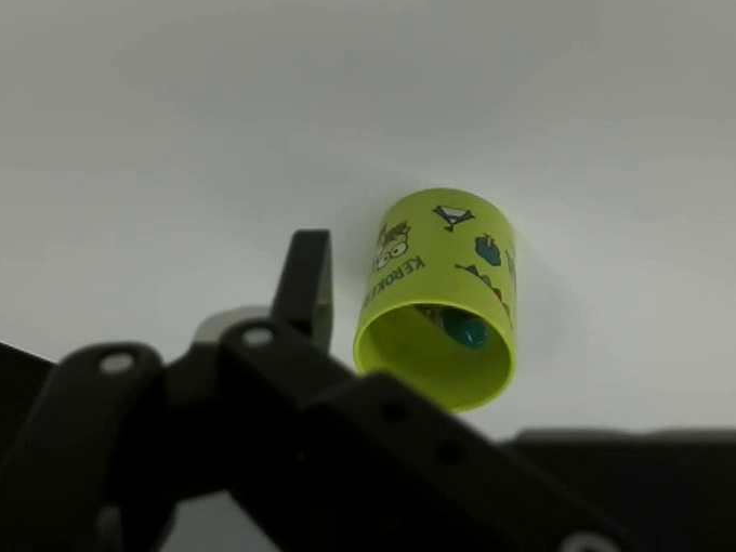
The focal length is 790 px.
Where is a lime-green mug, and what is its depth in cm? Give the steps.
Location: (436, 317)
Opposite edges: (368, 280), (515, 314)
Apparent span = sqrt((515 - 368)^2 + (314 - 280)^2) = 151 px
Physical span ≈ 7.9 cm
Depth = focal length * physical span / apparent span = 790 * 7.9 / 151 = 41.3 cm
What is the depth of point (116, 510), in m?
0.09
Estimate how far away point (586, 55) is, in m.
0.41
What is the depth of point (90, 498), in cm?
8.4
